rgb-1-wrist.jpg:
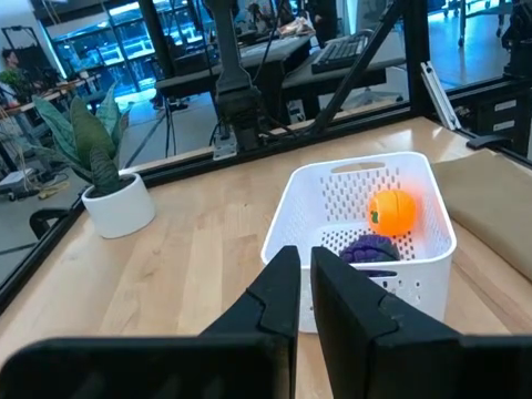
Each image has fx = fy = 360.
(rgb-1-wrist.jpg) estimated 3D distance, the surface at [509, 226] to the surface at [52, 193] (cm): 393.8
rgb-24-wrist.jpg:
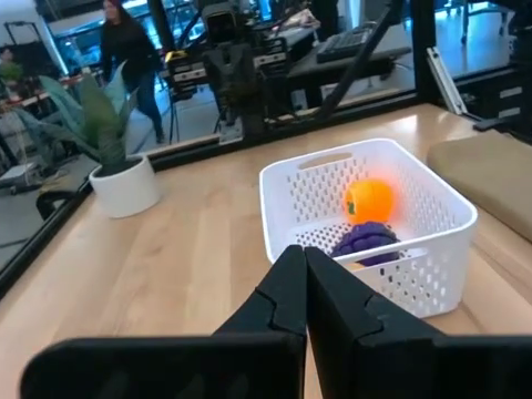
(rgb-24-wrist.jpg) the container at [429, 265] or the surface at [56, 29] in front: container at [429, 265]
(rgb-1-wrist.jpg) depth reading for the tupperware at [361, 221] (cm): 42.1
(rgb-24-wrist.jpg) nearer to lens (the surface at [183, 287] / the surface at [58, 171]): surface at [183, 287]
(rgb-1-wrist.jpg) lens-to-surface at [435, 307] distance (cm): 26.3
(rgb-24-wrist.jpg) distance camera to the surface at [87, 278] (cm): 44.9
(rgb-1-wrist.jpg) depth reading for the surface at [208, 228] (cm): 53.8
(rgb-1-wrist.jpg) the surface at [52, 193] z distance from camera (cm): 353.1
